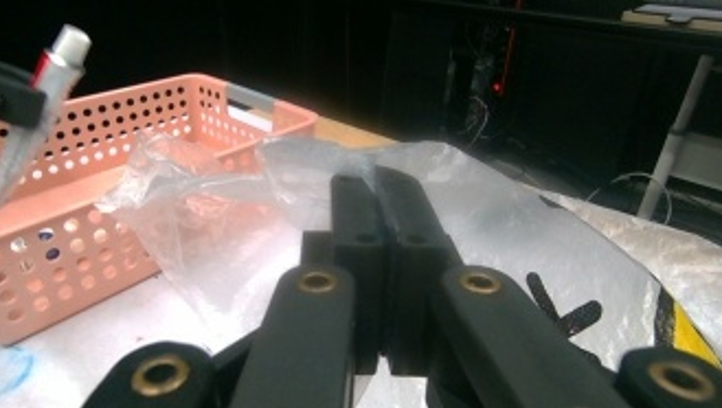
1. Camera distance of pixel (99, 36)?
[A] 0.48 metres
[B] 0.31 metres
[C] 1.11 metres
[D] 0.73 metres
C
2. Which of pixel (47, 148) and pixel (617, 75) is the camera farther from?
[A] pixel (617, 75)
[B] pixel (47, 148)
A
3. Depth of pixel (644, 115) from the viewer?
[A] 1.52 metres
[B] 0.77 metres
A
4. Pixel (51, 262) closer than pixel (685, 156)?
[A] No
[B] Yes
B
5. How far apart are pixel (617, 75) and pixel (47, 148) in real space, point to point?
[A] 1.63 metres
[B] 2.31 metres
A
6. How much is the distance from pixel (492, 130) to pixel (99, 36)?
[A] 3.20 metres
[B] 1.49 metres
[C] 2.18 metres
B
